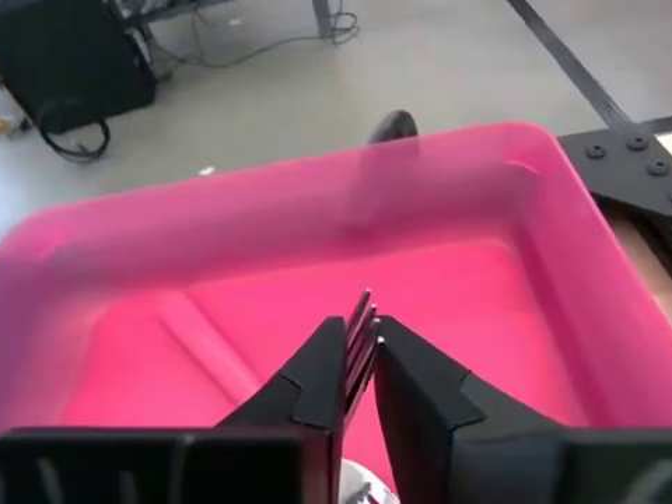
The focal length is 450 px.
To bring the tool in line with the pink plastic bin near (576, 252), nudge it right.
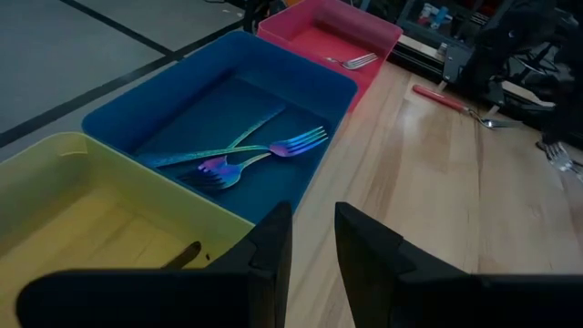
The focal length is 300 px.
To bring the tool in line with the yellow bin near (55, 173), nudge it left.
